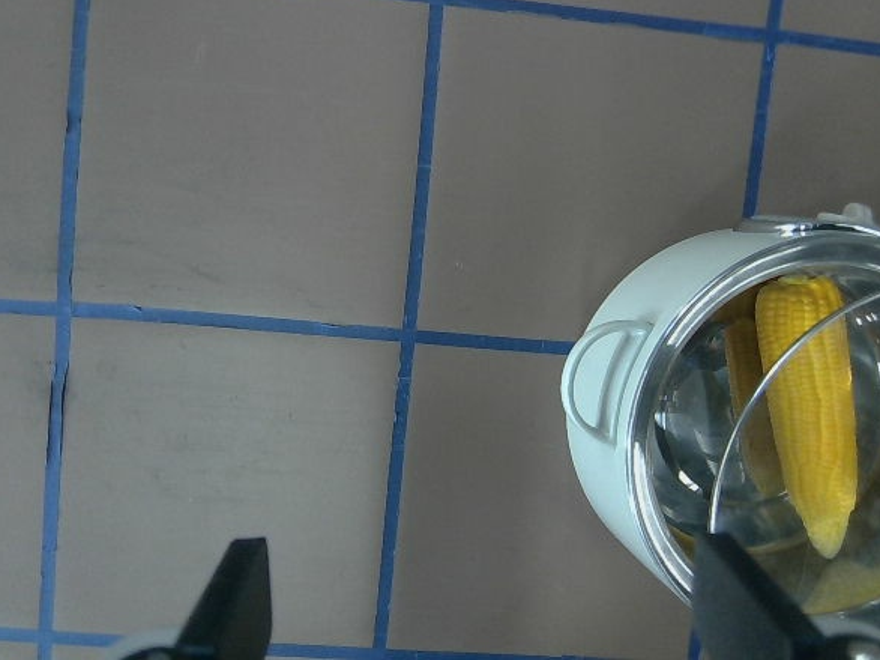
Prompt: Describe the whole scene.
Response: A white pot with a shiny metal rim sits at the right side of a grey-brown surface marked with a grid of blue lines. A yellow corn cob is visible inside the pot, along with a thin curved rim or wire crossing in front of it. Dark gripper fingers show at the bottom edge of the view.

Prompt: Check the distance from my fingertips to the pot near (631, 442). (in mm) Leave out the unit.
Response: 237

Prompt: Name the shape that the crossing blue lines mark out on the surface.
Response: Rectangles in a grid

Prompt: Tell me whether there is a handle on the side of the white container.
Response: Yes, a white loop handle is on its left side.

